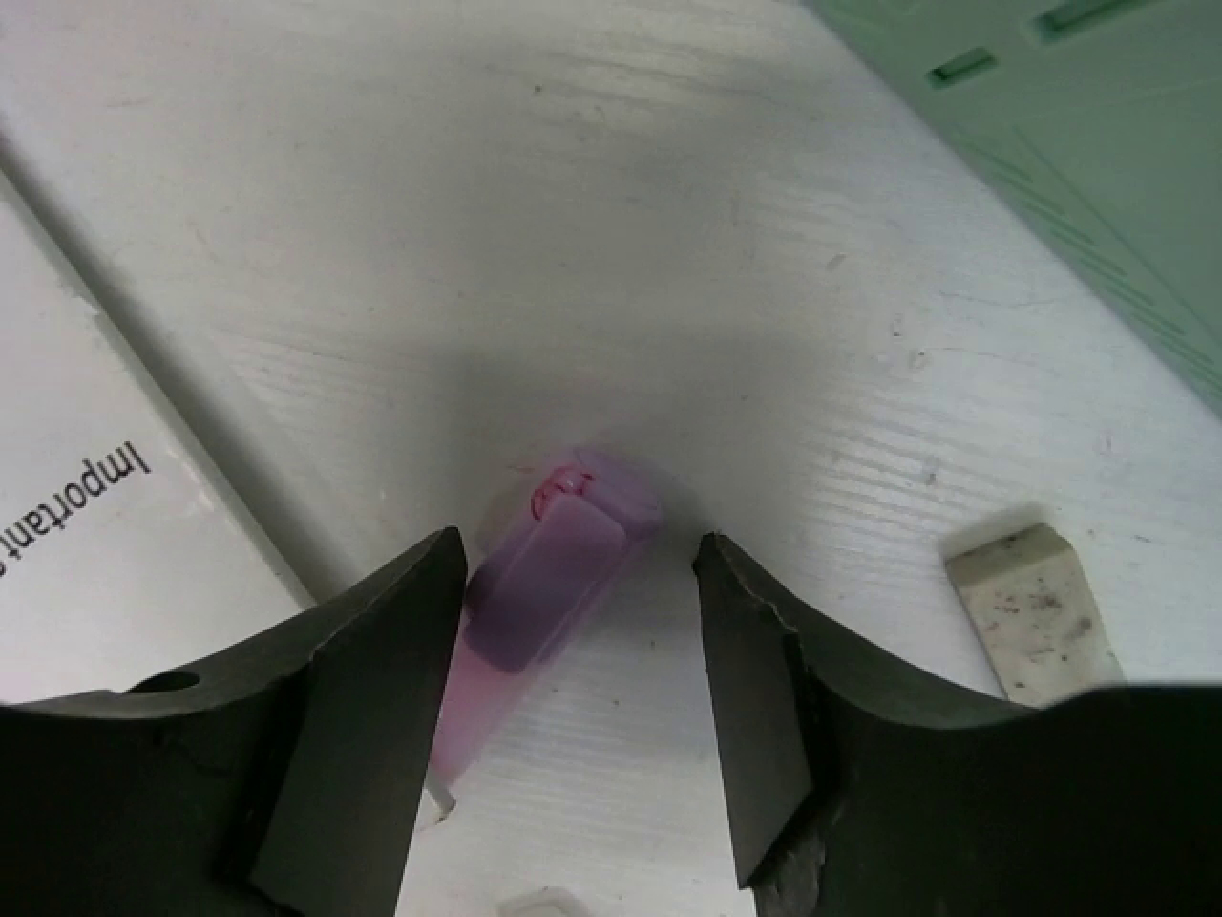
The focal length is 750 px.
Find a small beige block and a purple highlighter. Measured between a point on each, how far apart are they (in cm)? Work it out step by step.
Small beige block: at (1024, 591), depth ≈ 13.2 cm
Purple highlighter: at (545, 577), depth ≈ 13.8 cm
Gap in the image plane ≈ 8.6 cm
Depth gap = 13.8 - 13.2 = 0.6 cm
Total distance = √(gap in the image plane² + depth gap²) = √(8.6² + 0.6²) = 8.6 cm
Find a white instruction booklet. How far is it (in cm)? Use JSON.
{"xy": [138, 568], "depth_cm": 15.9}
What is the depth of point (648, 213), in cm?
12.6
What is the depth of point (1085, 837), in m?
0.04
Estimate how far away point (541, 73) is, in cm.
12.0
